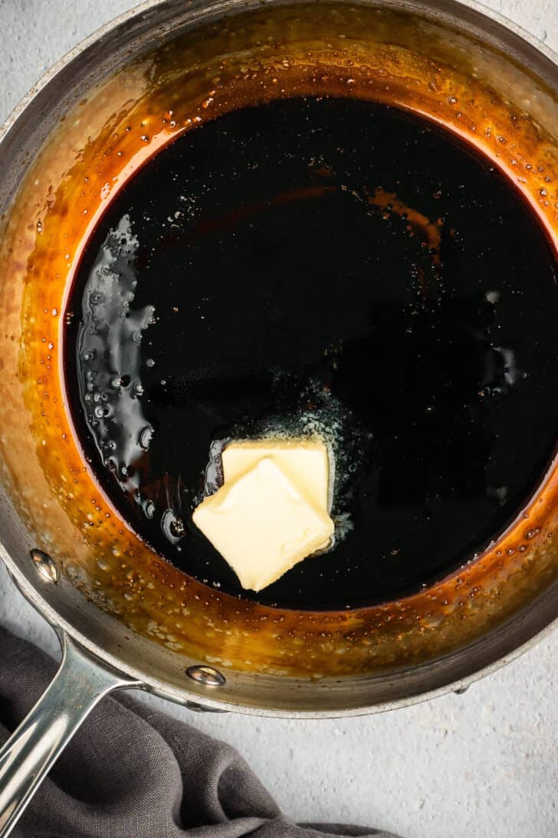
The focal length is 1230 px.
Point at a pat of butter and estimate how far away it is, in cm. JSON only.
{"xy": [262, 524], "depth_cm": 42.6}
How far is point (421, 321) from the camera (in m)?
0.443
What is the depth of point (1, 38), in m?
0.462
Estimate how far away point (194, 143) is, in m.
0.457
